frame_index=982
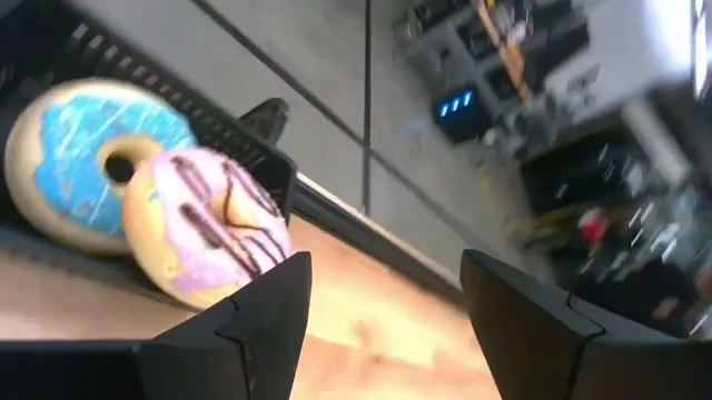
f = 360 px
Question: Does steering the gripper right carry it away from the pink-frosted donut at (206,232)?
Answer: Yes

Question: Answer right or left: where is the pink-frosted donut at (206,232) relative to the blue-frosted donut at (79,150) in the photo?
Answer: right

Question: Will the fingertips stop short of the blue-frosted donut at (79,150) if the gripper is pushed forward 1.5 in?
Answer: Yes

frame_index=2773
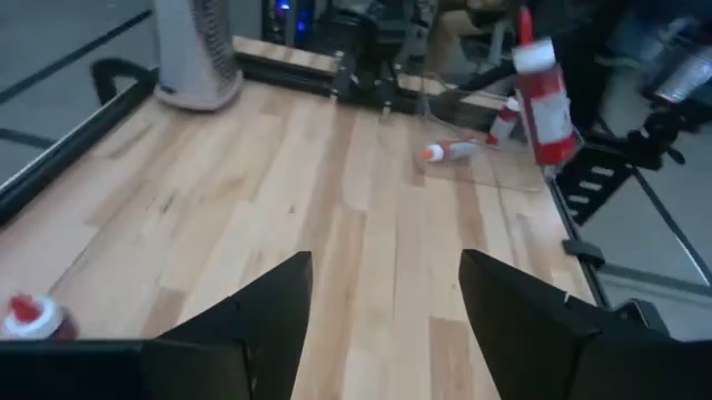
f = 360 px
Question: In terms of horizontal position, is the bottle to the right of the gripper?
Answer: No

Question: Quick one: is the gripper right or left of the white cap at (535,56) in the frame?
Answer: left

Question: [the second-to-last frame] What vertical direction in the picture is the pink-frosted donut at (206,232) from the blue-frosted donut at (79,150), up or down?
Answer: down

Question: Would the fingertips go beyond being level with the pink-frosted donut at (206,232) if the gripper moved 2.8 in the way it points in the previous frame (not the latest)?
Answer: Yes

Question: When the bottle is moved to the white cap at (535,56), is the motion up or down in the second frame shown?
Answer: up

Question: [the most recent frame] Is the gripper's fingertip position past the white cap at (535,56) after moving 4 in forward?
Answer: No

